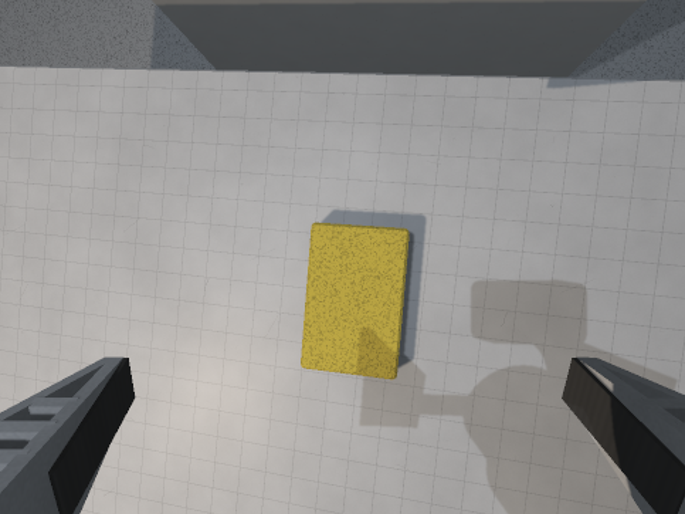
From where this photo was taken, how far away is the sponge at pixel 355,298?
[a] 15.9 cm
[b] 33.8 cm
[b] 33.8 cm
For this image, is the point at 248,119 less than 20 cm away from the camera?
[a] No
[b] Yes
[a] No
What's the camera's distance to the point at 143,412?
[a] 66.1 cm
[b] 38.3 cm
[b] 38.3 cm
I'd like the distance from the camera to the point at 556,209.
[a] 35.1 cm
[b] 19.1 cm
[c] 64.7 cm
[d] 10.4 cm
[a] 35.1 cm
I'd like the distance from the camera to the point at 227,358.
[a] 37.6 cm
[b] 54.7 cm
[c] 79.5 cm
[a] 37.6 cm
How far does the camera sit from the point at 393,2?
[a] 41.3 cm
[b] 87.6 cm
[b] 87.6 cm
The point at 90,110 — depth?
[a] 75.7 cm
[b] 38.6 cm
[b] 38.6 cm
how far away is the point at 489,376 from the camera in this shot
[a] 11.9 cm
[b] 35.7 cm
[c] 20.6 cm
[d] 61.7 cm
[b] 35.7 cm
